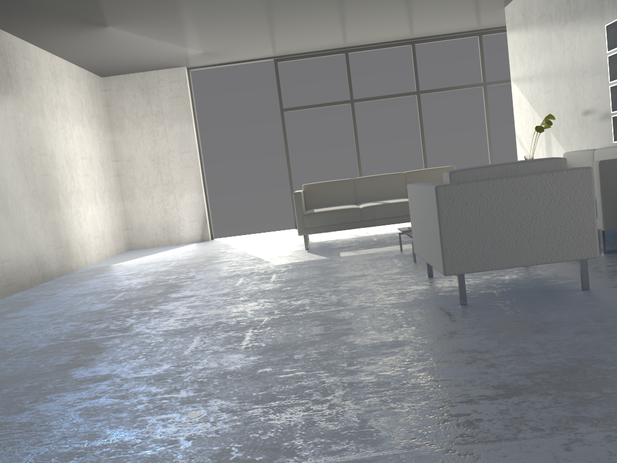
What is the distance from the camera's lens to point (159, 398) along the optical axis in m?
1.89

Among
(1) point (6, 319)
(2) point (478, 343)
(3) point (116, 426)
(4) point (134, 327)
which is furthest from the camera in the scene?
(1) point (6, 319)

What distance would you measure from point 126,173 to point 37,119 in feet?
6.98

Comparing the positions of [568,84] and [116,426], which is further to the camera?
[568,84]

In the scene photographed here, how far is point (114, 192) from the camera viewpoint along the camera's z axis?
755cm

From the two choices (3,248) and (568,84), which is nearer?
(3,248)

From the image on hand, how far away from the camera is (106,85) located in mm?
7608

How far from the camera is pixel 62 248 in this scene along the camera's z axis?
5841 mm

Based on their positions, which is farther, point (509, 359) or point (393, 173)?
point (393, 173)

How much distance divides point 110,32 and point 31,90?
1026 millimetres

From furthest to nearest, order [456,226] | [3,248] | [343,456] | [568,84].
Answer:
[568,84] → [3,248] → [456,226] → [343,456]

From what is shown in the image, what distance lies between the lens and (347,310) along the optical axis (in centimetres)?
278

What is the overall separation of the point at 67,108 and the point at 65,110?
1.8 inches

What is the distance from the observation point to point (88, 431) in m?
1.68

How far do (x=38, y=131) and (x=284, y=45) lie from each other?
3.24 meters

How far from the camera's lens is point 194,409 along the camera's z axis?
1.75m

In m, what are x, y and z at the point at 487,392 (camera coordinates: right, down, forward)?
(0.54, 0.48, 1.61)

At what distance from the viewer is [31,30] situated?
529 centimetres

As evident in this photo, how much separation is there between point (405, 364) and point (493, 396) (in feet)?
1.30

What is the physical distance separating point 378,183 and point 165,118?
3.48m

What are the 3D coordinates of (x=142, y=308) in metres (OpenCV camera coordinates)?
(-1.09, 0.50, 3.51)

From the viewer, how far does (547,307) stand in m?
2.40

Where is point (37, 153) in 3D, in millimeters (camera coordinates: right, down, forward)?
(-2819, -810, 5549)
